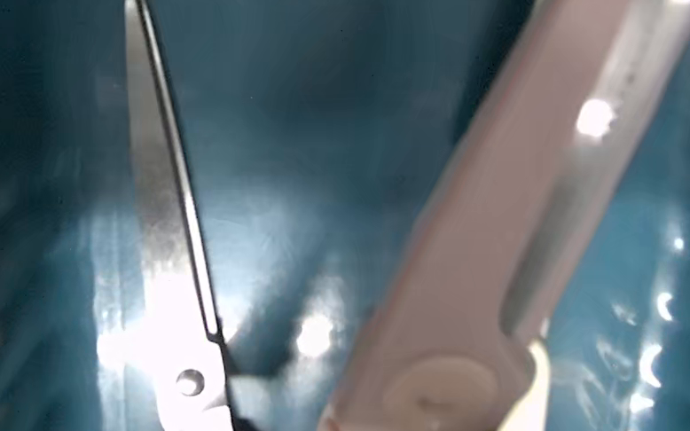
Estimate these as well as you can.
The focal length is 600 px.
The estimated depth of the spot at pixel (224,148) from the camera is 5 in.
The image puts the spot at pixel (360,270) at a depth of 5 in.
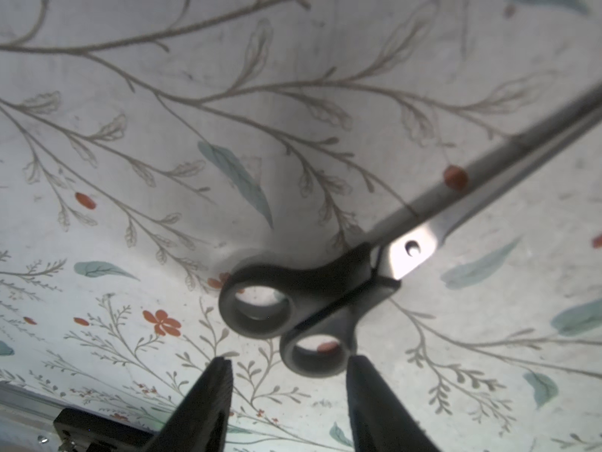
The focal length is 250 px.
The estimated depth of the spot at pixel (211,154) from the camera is 3 in.
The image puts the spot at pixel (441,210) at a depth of 3 in.
